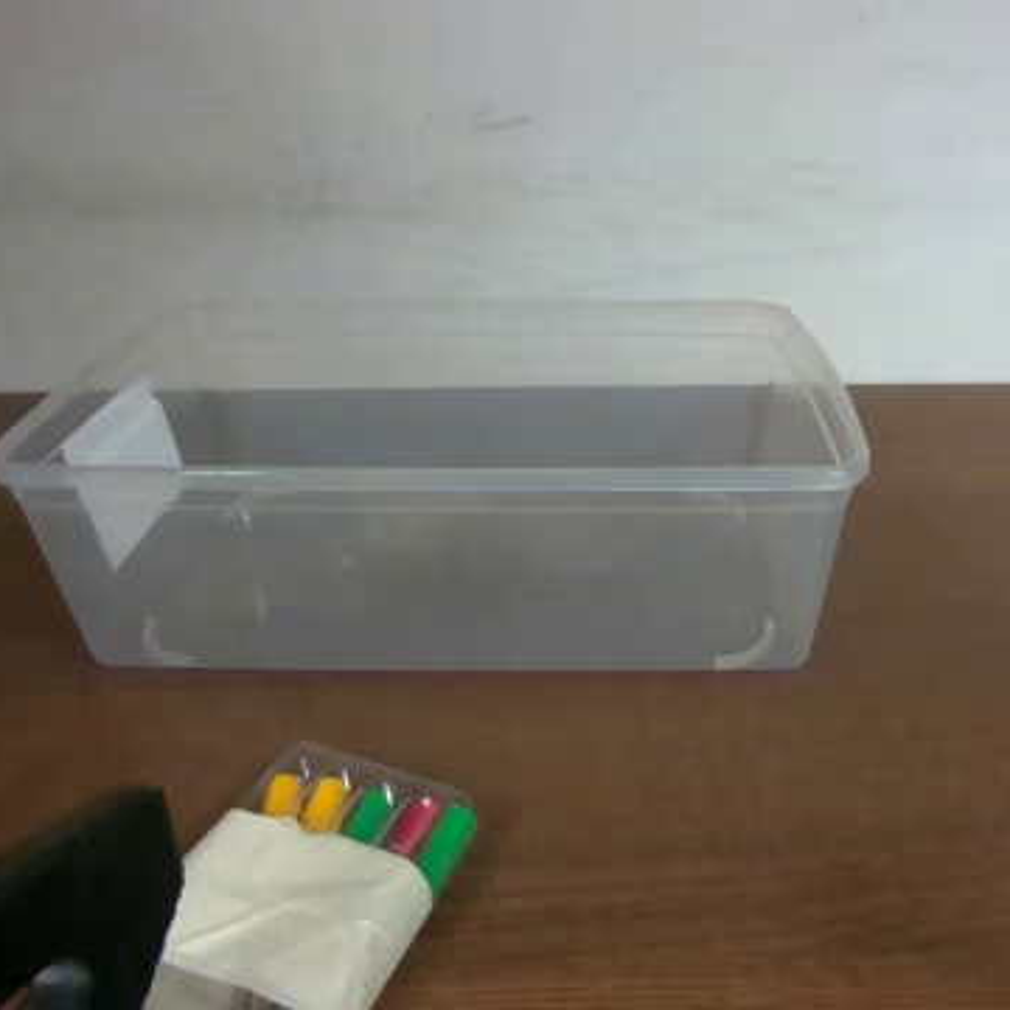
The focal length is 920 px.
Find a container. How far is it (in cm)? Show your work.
Location: (340, 486)
Opposite edges: (9, 486), (851, 486)
Span in pixels = 851 - 9 = 842 px
Real span ≈ 29.4 cm
Depth = focal length · real span / span in pixels = 920 · 29.4 / 842 = 32.1 cm
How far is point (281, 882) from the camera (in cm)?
25.2
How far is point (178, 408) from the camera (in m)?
0.473
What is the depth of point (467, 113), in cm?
54.5
